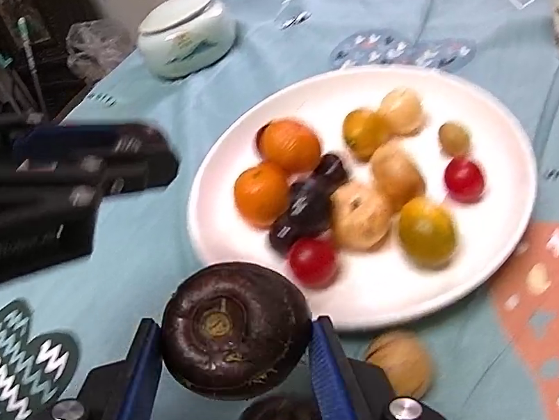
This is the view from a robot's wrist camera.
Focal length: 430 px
* **depth to the dark brown round fruit located at x=233, y=331 (inches):** 4.3
* **the plate located at x=503, y=118 z distance from camera (inches):** 10.6
* **the dark brown round fruit located at x=233, y=331 measured width (inches):** 1.6
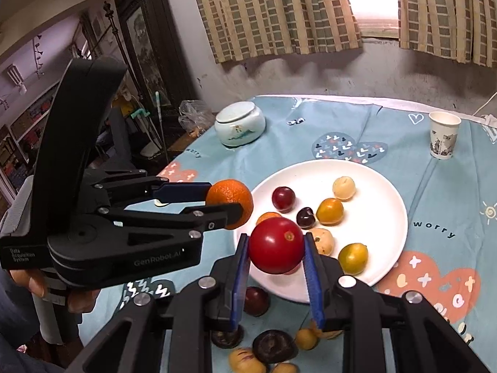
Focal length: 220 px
* **depth to the red tomato located at x=277, y=246 (inches):** 4.2
* **the red tomato located at x=277, y=246 measured width (inches):** 1.1
